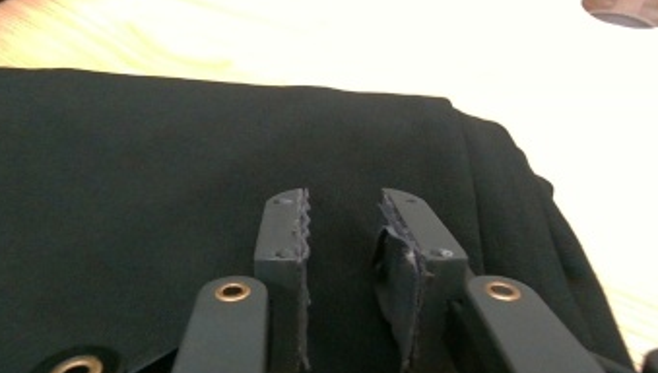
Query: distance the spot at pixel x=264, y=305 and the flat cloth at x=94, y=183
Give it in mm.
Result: 125
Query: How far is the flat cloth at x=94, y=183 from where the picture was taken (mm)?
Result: 158
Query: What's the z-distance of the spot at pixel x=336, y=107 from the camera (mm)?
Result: 177
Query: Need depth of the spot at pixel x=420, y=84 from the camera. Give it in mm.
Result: 224
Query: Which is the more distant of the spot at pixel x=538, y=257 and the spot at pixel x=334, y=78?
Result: spot at pixel x=334, y=78
